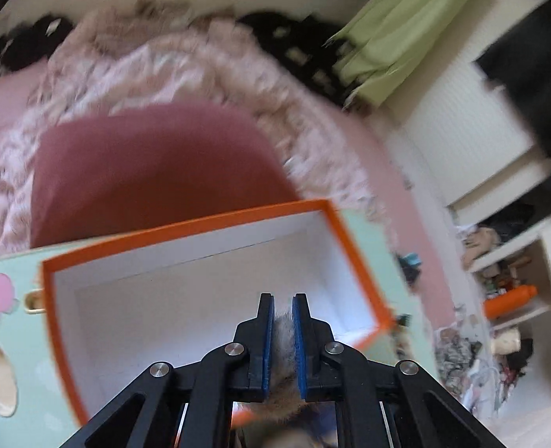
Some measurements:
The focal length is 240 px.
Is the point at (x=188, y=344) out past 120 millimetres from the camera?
yep
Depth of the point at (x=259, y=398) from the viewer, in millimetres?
Somewhere near 62 millimetres.
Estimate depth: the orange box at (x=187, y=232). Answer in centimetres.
Close to 16.3 centimetres.
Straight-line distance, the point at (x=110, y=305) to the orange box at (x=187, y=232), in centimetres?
Around 8.7 centimetres, point to point.
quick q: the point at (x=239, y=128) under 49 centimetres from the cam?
yep
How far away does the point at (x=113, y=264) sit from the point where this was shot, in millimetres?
Somewhere near 144 millimetres.
